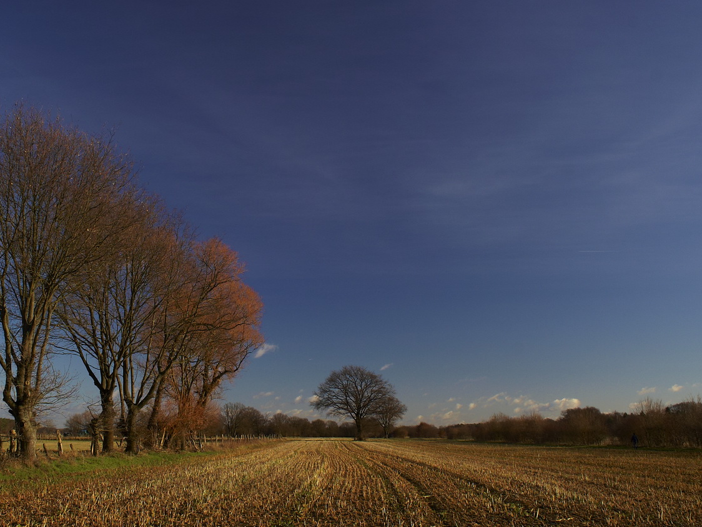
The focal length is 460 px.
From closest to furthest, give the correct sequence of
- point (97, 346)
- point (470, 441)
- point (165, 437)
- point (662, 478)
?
1. point (662, 478)
2. point (97, 346)
3. point (165, 437)
4. point (470, 441)

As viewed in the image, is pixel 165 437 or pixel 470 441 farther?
pixel 470 441

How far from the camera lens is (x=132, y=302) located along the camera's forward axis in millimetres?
21044

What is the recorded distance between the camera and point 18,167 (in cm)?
1373

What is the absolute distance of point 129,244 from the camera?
1800 centimetres

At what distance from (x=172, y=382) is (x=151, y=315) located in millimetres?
8043

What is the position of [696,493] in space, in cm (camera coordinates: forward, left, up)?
(1288, -880, -595)

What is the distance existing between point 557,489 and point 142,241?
1830cm

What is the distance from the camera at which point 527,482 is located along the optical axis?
47.8 feet

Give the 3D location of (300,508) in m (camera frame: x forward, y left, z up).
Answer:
(9.86, 1.15, -5.31)

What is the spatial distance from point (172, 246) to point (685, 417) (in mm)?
42260

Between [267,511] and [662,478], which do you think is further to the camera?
[662,478]

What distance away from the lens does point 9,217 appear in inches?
542

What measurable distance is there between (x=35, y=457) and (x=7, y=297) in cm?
546

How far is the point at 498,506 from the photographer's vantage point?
10435 mm

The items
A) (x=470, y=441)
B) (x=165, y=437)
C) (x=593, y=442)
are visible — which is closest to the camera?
(x=165, y=437)

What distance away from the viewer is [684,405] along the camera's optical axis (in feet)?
151

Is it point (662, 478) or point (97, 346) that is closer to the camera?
point (662, 478)

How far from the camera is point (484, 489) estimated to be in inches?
515

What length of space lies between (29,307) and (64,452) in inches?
326

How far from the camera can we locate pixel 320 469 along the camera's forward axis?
62.6 ft

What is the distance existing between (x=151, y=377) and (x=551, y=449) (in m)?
33.8

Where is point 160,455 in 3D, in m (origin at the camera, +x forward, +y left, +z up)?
(23.05, 10.06, -10.06)
